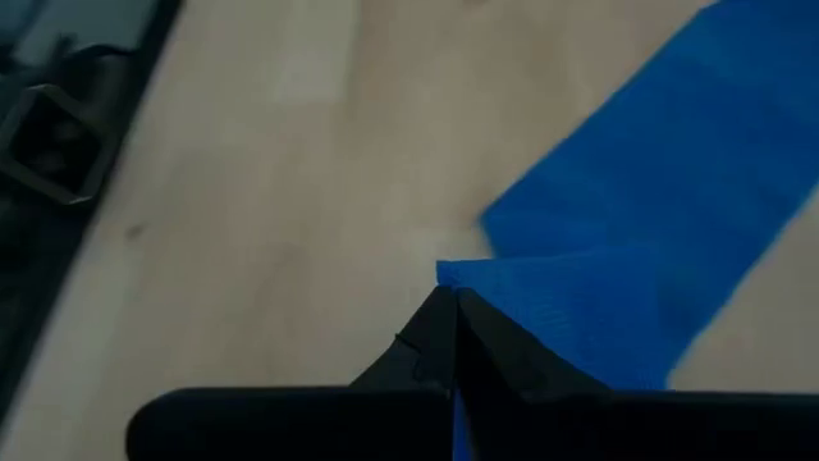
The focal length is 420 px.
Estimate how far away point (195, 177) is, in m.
0.22
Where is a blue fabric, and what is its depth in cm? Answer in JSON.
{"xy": [681, 174], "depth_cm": 20.3}
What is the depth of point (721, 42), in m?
0.24
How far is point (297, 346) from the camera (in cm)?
18.0
